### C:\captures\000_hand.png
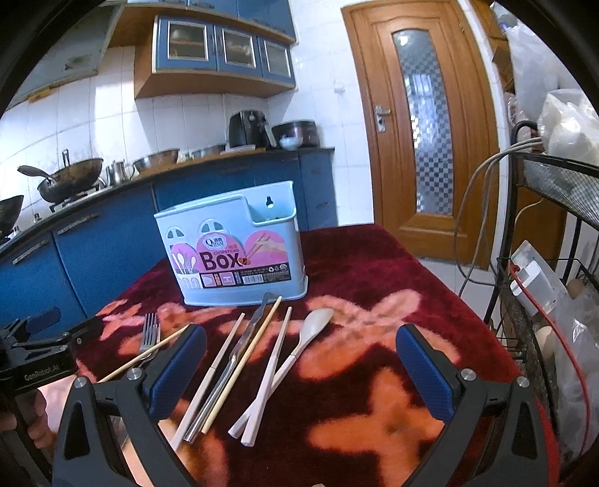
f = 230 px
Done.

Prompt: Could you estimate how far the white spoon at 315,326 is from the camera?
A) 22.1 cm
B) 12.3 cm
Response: A

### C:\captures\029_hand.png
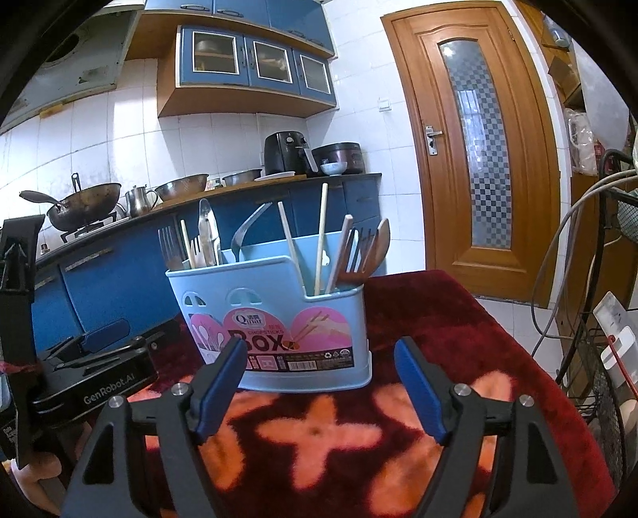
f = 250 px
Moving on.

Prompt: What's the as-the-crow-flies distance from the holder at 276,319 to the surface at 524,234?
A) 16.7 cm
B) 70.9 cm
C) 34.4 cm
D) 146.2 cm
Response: D

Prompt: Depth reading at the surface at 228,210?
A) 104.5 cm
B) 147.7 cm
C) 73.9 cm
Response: C

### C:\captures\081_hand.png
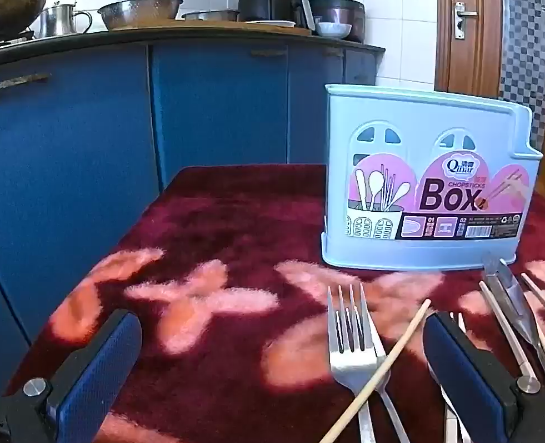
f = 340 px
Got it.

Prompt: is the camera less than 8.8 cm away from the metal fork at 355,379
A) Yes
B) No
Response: B

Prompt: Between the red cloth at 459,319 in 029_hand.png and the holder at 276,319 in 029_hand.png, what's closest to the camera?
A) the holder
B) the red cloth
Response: A

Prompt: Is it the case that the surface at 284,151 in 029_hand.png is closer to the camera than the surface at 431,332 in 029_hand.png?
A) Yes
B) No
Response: B

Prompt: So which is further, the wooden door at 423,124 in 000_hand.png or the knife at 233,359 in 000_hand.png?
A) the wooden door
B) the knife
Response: A

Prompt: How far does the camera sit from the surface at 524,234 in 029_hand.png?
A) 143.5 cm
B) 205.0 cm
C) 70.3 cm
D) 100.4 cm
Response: D

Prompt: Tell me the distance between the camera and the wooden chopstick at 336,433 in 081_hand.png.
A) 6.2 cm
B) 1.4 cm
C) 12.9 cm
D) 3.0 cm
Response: C

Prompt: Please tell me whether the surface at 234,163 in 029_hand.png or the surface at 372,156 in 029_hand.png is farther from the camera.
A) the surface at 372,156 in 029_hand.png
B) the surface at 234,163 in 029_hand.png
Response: A

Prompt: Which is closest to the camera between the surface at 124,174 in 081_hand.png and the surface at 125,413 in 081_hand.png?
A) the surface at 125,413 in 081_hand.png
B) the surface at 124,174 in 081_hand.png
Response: A

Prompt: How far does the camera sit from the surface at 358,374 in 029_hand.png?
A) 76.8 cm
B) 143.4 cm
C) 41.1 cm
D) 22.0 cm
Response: D

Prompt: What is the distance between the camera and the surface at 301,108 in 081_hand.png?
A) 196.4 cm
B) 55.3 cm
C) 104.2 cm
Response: C

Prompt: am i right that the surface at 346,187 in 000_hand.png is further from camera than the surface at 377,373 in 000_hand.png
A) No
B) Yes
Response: B

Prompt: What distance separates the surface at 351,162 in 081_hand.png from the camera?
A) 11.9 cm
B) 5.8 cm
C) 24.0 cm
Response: C

